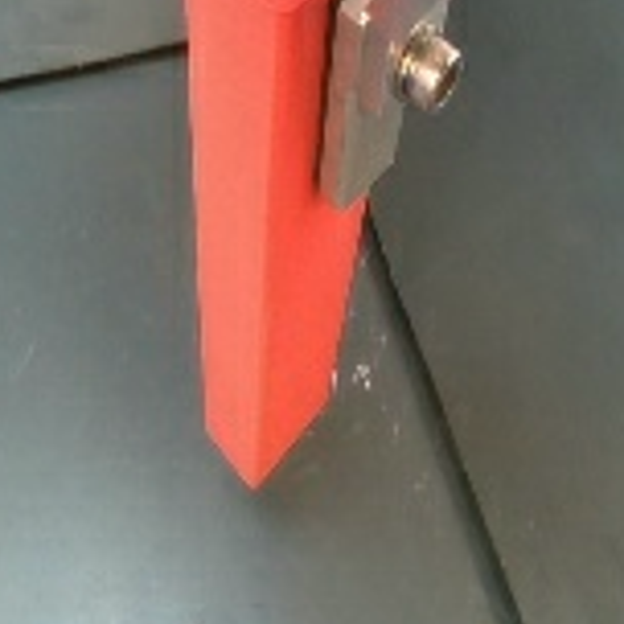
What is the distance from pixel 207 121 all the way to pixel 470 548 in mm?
192

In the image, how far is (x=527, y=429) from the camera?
0.267m

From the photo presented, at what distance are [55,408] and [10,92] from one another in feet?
0.512

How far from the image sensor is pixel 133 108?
0.354 metres

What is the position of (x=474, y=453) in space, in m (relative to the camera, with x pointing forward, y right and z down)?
(0.279, 0.067, 0.044)

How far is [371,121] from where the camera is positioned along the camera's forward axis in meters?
0.138

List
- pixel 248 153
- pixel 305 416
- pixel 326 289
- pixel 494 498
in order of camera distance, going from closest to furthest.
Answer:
pixel 248 153, pixel 326 289, pixel 305 416, pixel 494 498

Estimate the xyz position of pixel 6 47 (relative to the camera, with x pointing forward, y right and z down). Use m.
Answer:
(0.340, -0.172, -0.111)

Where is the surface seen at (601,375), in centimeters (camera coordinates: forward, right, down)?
(25.4, 10.9, 1.8)

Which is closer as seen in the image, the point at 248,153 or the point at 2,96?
the point at 248,153

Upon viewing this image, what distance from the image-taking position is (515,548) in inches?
10.37

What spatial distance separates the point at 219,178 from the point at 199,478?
0.484 ft

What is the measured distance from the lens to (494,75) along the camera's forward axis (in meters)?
0.300

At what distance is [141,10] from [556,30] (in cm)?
22.3

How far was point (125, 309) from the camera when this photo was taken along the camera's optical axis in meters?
0.303

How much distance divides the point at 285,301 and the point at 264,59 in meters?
0.056

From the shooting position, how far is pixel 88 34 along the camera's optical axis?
35.3cm

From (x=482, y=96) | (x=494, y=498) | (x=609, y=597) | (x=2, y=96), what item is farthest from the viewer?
(x=2, y=96)

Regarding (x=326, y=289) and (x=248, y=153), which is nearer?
(x=248, y=153)

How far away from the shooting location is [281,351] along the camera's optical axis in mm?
180

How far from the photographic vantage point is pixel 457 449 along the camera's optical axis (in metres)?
0.283

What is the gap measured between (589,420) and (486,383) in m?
0.041

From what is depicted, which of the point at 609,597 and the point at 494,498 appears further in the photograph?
the point at 494,498
